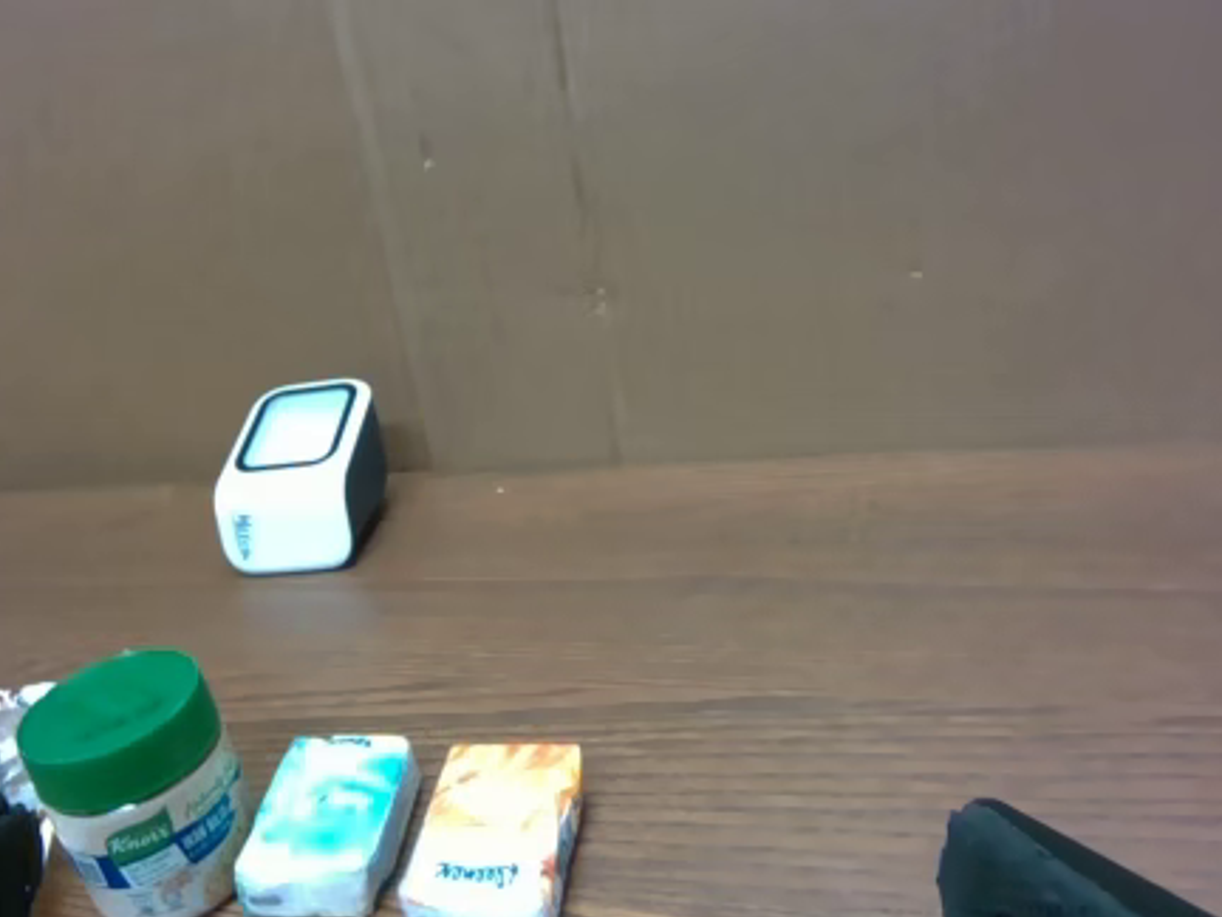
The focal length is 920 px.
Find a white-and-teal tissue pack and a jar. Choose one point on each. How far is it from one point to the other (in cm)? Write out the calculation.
White-and-teal tissue pack: at (318, 861), depth ~ 32.3 cm
Jar: at (123, 737), depth ~ 31.0 cm
Difference across the image ~ 7.9 cm
Depth difference = 32.3 - 31.0 = 1.3 cm
Distance = sqrt(difference across the image**2 + depth difference**2) = sqrt(7.9**2 + 1.3**2) = 8.0 cm
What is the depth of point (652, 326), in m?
0.608
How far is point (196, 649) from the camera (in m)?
0.526
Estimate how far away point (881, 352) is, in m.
0.570
